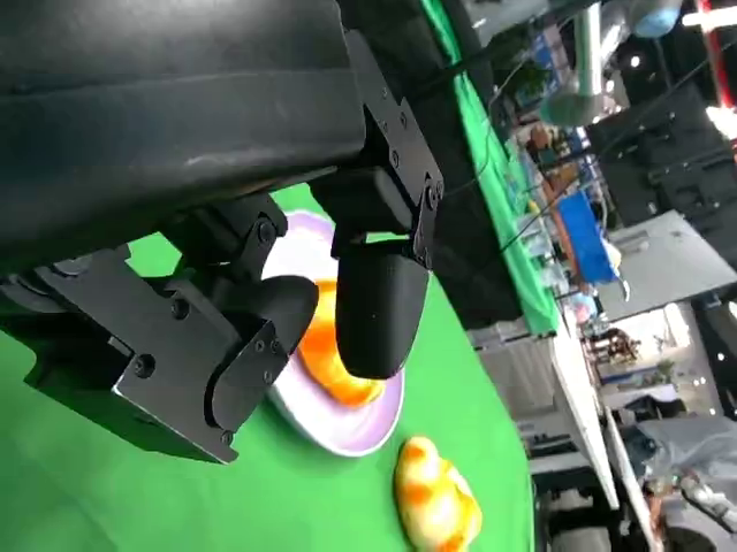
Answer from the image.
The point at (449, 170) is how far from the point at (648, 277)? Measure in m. 0.902
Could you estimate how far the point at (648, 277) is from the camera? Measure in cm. 148.8
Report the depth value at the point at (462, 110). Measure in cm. 96.7
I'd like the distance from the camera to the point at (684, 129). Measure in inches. 90.1
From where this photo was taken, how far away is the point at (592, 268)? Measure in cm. 117.2
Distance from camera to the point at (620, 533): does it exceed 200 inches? no
